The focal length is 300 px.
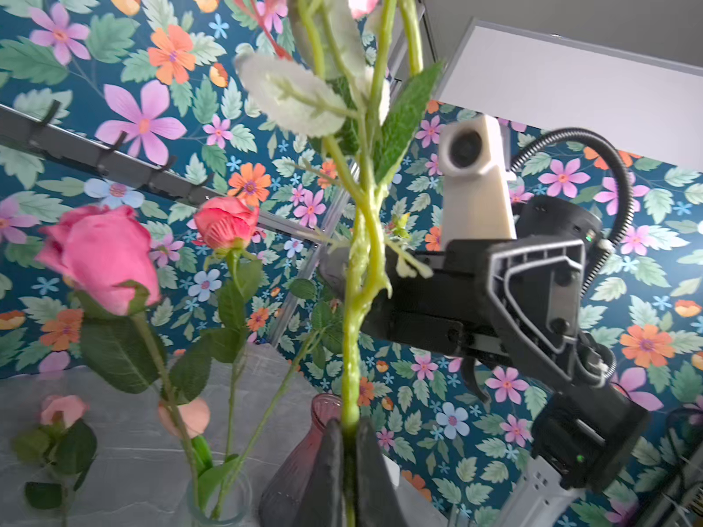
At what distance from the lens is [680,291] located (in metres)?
0.636

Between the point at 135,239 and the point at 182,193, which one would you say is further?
the point at 182,193

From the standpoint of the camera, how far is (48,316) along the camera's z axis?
0.522m

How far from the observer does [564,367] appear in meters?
0.143

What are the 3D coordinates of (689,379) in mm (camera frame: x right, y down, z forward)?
(724, 232, 617)

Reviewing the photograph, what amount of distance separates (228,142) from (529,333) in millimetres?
665

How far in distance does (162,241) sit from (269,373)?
47.5cm

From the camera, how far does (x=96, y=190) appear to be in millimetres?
498

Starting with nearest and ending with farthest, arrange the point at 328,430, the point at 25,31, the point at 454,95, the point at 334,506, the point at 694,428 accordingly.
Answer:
1. the point at 334,506
2. the point at 328,430
3. the point at 25,31
4. the point at 694,428
5. the point at 454,95

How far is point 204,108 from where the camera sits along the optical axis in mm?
569

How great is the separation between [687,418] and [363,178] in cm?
93.7

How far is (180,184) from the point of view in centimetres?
56.3

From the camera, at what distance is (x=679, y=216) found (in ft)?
2.130

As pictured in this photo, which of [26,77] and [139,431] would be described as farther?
[139,431]

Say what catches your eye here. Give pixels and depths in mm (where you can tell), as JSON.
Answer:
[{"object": "clear glass vase", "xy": [221, 497]}, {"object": "dark purple vase", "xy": [299, 460], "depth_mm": 498}]

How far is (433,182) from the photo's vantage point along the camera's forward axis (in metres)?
0.925

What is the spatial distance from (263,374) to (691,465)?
3.279 ft

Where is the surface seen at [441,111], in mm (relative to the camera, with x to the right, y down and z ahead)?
(288, -454, 937)
